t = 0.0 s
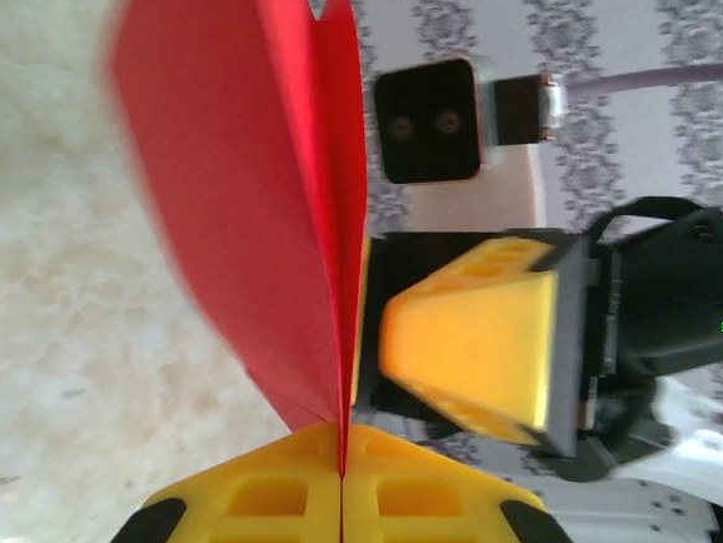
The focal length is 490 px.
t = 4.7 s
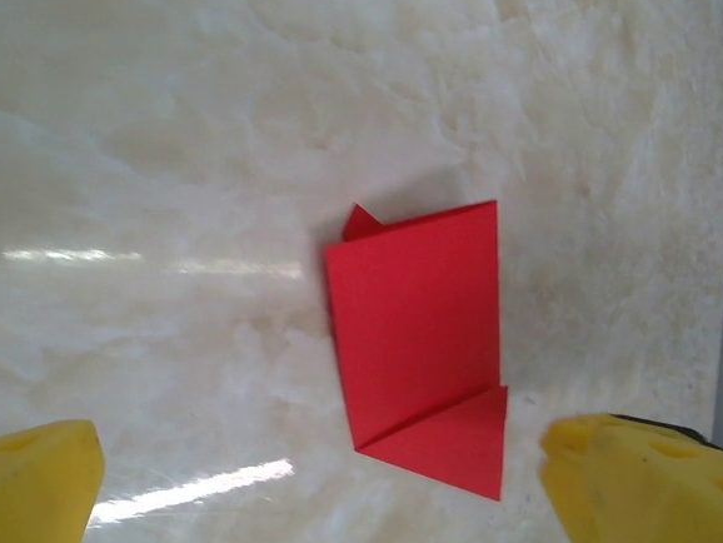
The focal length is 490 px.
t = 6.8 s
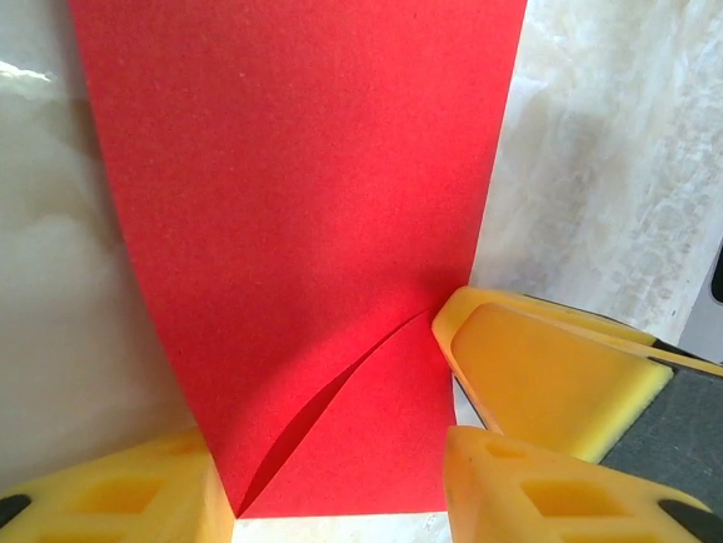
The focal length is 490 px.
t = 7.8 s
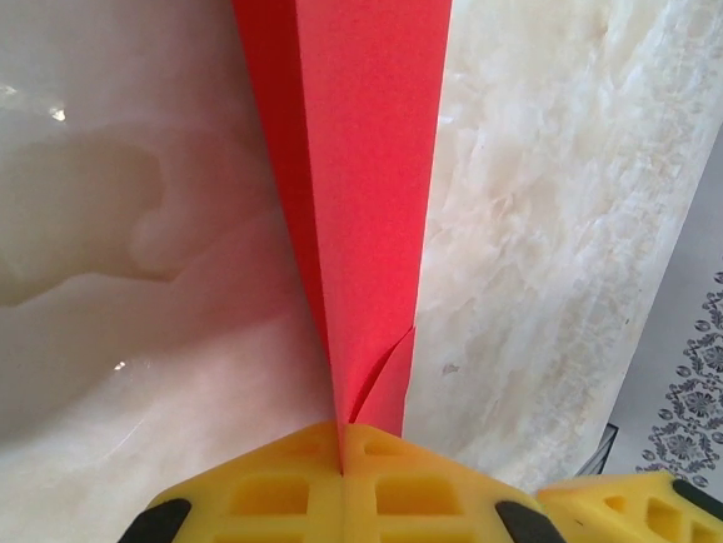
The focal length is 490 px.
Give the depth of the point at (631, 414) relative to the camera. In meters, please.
0.632
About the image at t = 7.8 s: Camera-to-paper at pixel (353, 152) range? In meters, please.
0.111
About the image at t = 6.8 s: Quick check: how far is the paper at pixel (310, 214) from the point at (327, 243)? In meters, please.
0.008
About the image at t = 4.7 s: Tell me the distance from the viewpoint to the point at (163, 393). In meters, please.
0.168
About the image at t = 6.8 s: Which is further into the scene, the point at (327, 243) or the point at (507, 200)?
point at (507, 200)
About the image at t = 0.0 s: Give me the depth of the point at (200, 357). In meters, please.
0.380
